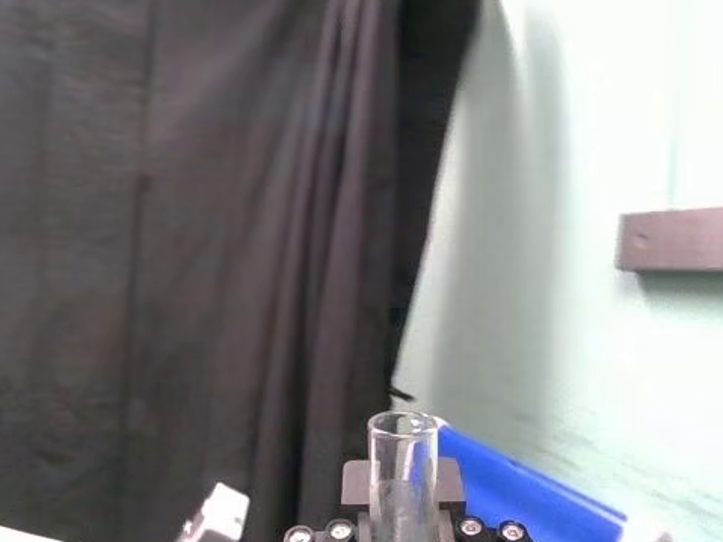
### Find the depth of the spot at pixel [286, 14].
~128.4 cm

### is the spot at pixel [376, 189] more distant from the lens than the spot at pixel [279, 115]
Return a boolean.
False

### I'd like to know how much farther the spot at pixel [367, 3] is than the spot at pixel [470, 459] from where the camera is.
~53.5 cm

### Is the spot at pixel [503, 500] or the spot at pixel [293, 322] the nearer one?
The spot at pixel [503, 500]

